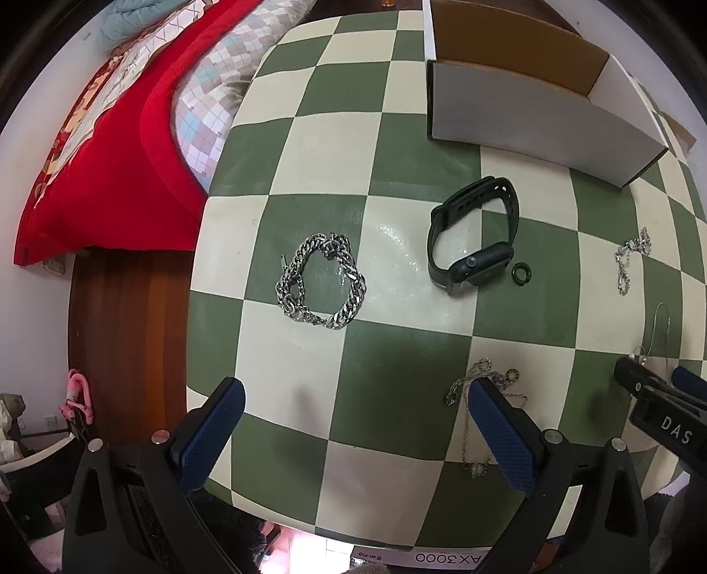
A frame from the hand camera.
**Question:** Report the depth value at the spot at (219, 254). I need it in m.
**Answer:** Roughly 0.186 m from the viewpoint.

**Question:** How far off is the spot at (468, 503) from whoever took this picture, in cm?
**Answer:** It's 13.0 cm away.

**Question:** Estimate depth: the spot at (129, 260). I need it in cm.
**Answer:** Approximately 80.1 cm.

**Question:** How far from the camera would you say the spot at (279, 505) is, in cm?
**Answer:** Somewhere near 15.6 cm.

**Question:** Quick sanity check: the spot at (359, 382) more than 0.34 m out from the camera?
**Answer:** no

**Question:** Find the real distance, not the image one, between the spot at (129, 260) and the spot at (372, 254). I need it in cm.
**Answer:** Roughly 113.0 cm in a straight line.

